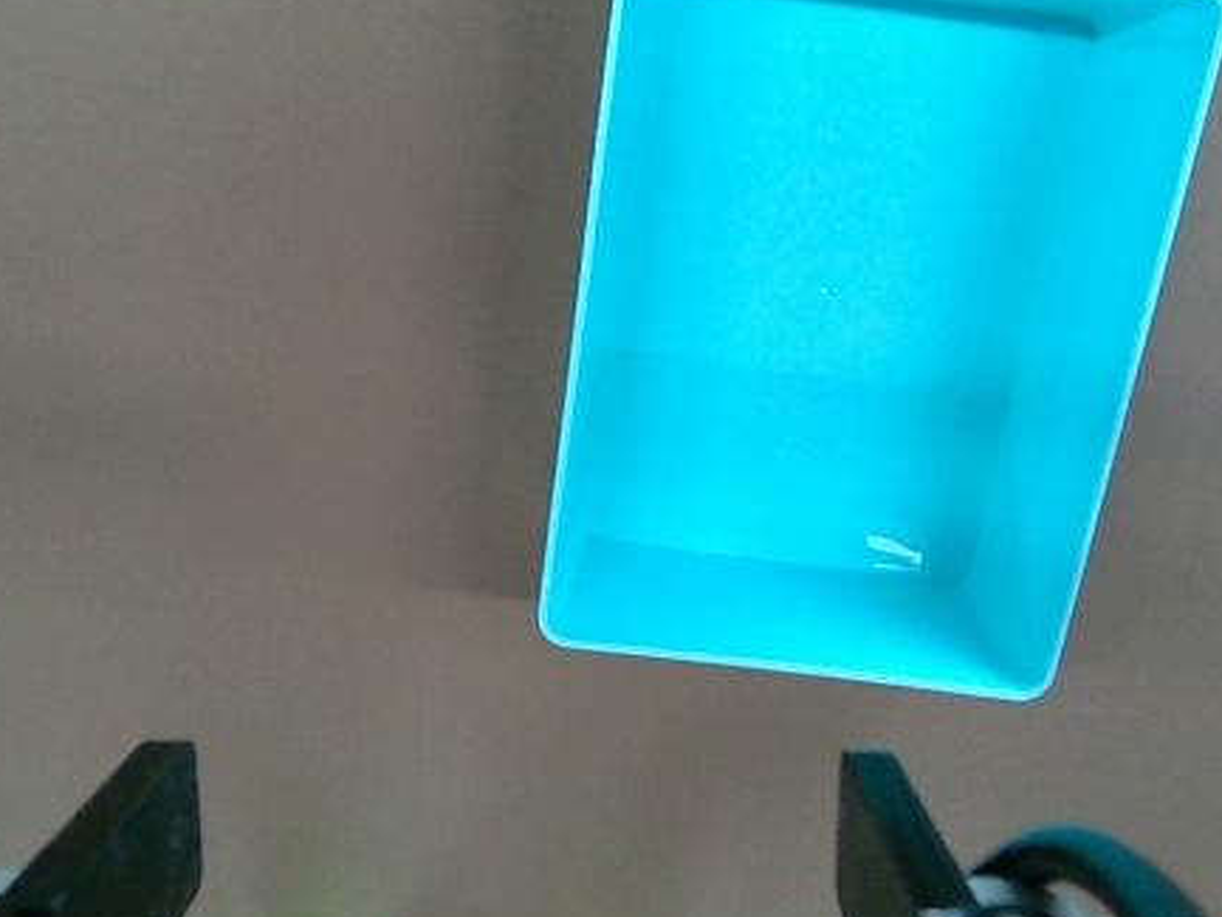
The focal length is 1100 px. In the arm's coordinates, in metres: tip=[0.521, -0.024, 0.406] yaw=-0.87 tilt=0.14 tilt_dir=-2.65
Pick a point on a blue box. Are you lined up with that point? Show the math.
Blue box: pixel (890, 165)
Going straight down, the gripper lands at: (593, 291)
Offset right in the picture ≈ 0.148 m
Offset up in the picture ≈ 0.064 m
Picture right, in the arm's axes = (cos(yaw), sin(yaw)) = (cos(-0.87), sin(-0.87)) = (0.645, -0.764)
Picture up, in the arm's axes = (-sin(yaw), cos(yaw)) = (0.764, 0.645)
Move = offset right * picture right + offset up * picture up = 0.148 * (0.645, -0.764) + 0.064 * (0.764, 0.645) = (0.144, -0.072) m
Goal = tip + move = (0.521, -0.024) + (0.144, -0.072) = (0.665, -0.096) m
Distance to move = sqrt(0.144^2 + (-0.072)^2) = 0.161 m
Lined up (within 0.02 m)? 0.161 >= 0.02, so no
